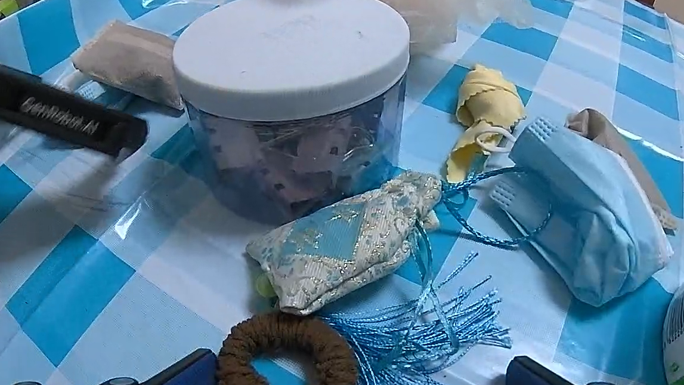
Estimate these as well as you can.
How far is it from the blue tassel at (410, 365) over to the white lid at (291, 52)?
A) 0.120 m B) 0.223 m
A
How far back from the lens is the blue tassel?
A) 0.153 m B) 0.079 m
A
Could you check which is nearer to the camera, the yellow cloth or the white lid?
A) the white lid B) the yellow cloth
A
Roughly how far is the yellow cloth at (485, 108) from the brocade sachet at (344, 243) in the actual scene?
A) 0.116 m B) 0.234 m
A
